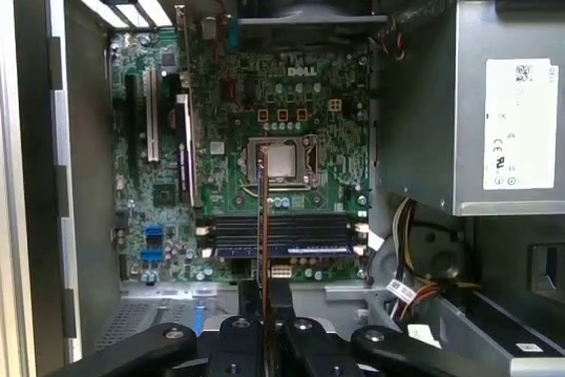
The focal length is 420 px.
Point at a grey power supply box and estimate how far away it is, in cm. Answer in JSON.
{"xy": [417, 102], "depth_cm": 30.6}
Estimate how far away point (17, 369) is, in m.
0.436
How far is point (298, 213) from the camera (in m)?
0.400
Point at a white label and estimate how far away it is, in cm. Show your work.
Position in the image: (520, 124)
Opposite edges: (519, 189), (522, 58)
Size in the image = sqrt((522 - 519)**2 + (189 - 58)**2) = 131 px
Actual size ~ 7.9 cm
Distance from the camera = focal length * actual size / size in the image = 420 * 7.9 / 131 = 25.3 cm
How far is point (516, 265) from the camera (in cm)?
33.9
